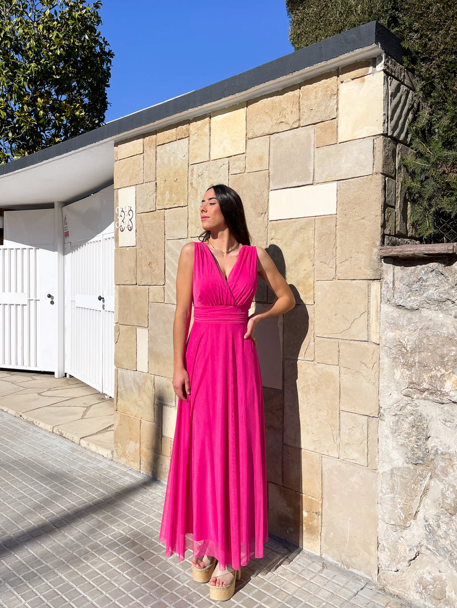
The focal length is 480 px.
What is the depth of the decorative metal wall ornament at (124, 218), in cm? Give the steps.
Edge pixels: (125, 205), (124, 231)
True size ~ 19.9 cm
Size in the image = sqrt((125 - 124)**2 + (231 - 205)**2) = 26 px
Depth = focal length * true size / size in the image = 480 * 19.9 / 26 = 367.4 cm
